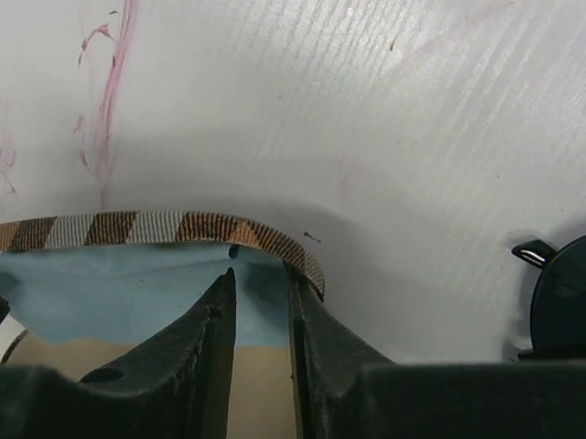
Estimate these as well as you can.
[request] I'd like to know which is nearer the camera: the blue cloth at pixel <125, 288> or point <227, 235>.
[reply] Going with point <227, 235>.
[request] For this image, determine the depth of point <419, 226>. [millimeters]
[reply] Depth: 149 mm.
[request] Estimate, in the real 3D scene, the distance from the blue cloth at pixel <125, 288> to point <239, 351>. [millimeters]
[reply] Roughly 50 mm in a straight line.
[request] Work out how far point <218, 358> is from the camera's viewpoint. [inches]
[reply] Roughly 4.5 in.
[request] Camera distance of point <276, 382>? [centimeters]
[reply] Point <276, 382> sits about 17.4 cm away.
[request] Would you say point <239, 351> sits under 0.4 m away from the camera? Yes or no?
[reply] Yes.
